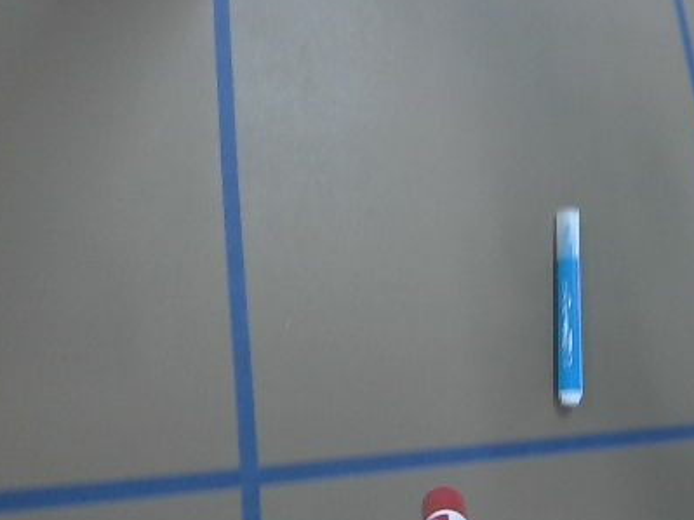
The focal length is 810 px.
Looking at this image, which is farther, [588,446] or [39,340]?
[588,446]

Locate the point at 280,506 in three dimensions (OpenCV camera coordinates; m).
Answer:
(-0.035, 0.133, 0.441)

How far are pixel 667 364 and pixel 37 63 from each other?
0.453 m

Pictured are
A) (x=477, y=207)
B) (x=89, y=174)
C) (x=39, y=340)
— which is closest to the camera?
(x=39, y=340)

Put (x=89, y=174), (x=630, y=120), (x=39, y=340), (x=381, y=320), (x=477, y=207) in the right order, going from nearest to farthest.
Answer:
(x=39, y=340) < (x=89, y=174) < (x=381, y=320) < (x=477, y=207) < (x=630, y=120)

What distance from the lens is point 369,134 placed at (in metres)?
0.532

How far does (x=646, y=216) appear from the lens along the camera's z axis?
59.6 centimetres

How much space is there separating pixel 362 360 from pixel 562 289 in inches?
6.06

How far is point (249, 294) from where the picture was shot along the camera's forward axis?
0.471m

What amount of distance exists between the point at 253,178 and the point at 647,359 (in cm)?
30.0

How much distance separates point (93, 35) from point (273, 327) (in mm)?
203

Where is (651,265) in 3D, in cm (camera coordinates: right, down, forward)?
(22.5, 0.4, 58.4)

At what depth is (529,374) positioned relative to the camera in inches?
20.46

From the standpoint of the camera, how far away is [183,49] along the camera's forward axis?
19.78 inches

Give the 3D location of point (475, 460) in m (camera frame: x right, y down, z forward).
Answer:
(0.078, 0.122, 0.489)

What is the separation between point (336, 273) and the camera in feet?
1.619

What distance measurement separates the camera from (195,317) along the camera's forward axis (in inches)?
17.95

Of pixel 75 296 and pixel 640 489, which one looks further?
pixel 640 489

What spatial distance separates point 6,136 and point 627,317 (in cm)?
41.3

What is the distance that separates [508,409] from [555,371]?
46 millimetres

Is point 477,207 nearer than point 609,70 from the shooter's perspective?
Yes

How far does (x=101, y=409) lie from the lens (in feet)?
1.396

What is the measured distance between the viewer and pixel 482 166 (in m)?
0.556
